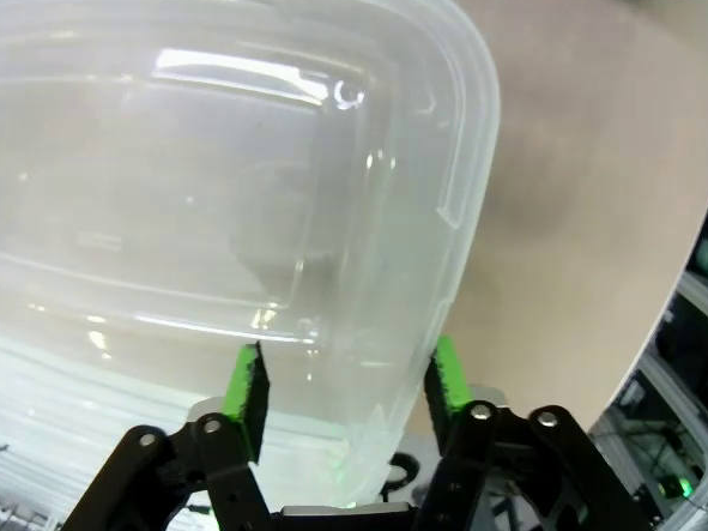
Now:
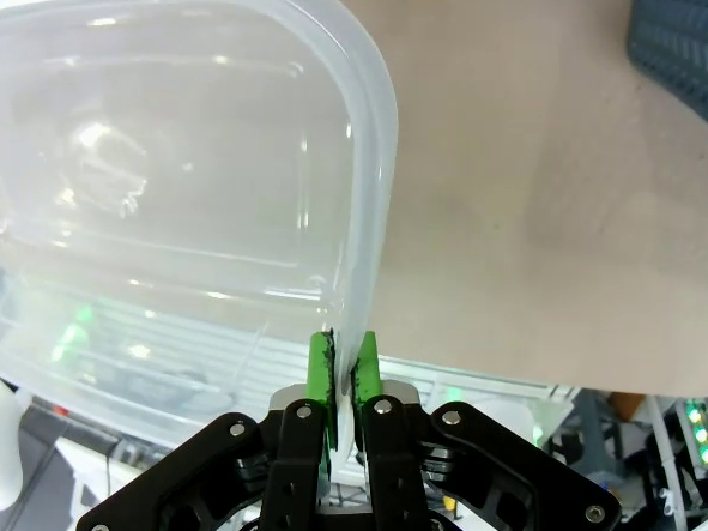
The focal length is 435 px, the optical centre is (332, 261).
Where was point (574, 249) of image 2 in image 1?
[226, 157]
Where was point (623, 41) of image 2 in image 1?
out of view
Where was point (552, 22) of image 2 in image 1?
out of view
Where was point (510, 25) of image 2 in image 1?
out of view
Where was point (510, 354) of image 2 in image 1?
[185, 351]
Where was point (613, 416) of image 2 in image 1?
[504, 489]
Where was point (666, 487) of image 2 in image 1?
out of view
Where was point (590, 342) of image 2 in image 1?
[309, 336]
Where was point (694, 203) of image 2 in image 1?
[441, 66]
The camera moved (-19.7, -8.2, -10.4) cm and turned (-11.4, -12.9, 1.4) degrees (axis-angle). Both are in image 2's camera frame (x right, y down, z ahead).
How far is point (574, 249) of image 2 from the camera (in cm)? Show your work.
In image 1: (226, 157)
Lens distortion: too large to triangulate
Estimated depth ≈ 30.3 cm
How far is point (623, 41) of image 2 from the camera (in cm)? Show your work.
In image 1: out of view, so can't triangulate
Estimated depth ≈ 20.8 cm
